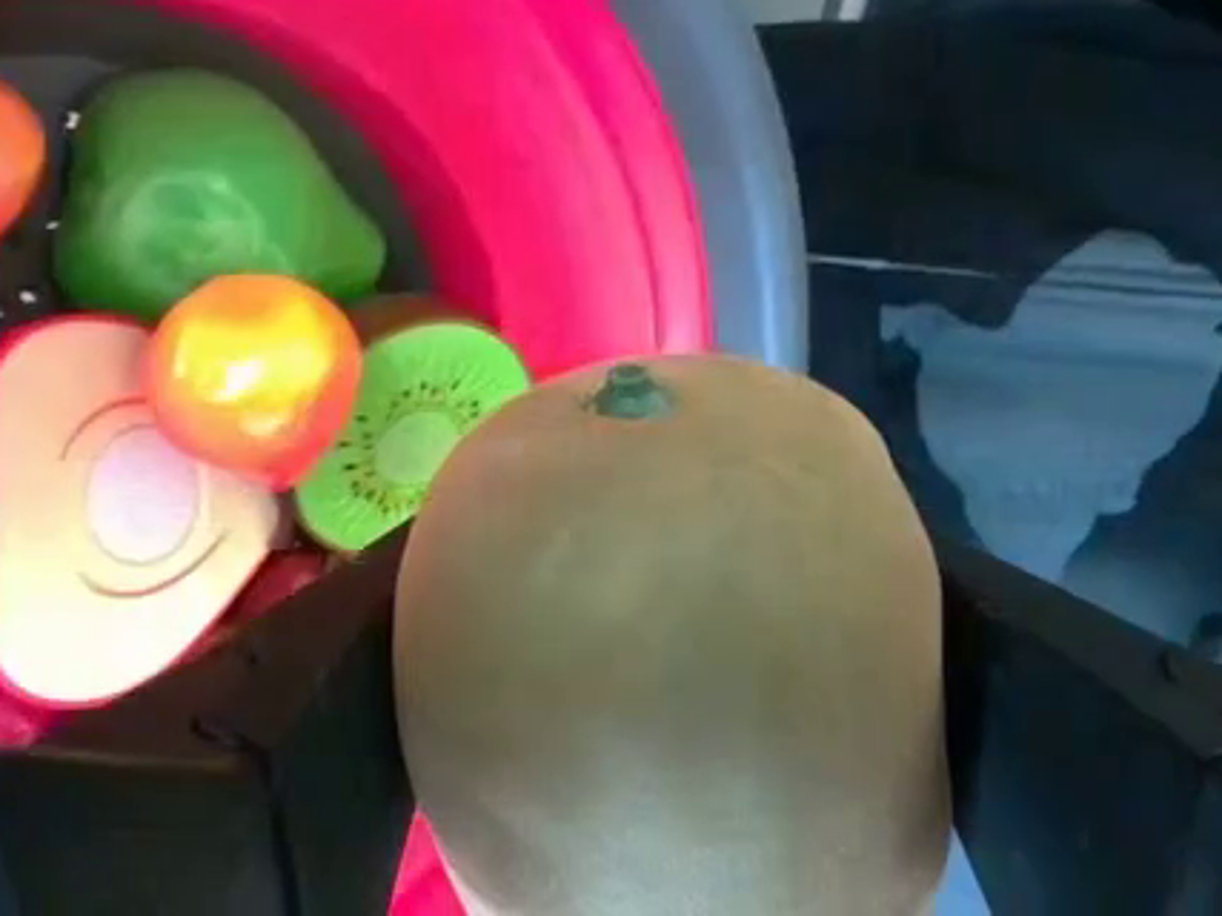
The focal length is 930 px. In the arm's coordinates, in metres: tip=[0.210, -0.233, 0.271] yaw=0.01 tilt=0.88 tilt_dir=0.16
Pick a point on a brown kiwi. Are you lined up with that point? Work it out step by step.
Brown kiwi: at (671, 645)
Where the gripper would land if lowered straight down: (330, 468)
Error right in the image: about -0.028 m (as if seen from straight overhead; perspective puts the point's pixel right of the landing spot)
Error up in the image: about 0.008 m (as if seen from straight overhead; perspective puts the point's pixel below the landing spot)
Image right, in the arm's axes = (cos(yaw), sin(yaw)) = (cos(0.01), sin(0.01)) = (1.000, 0.010)
Image up, in the arm's axes = (-sin(yaw), cos(yaw)) = (-0.010, 1.000)
Move = error right * image right + error up * image up = -0.028 * (1.000, 0.010) + 0.008 * (-0.010, 1.000) = (-0.028, 0.008) m
Goal = tip + move = (0.210, -0.233) + (-0.028, 0.008) = (0.182, -0.225) m
Distance to move = sqrt((-0.028)^2 + 0.008^2) = 0.029 m
Lined up (within 0.02 m)? 0.029 >= 0.02, so no
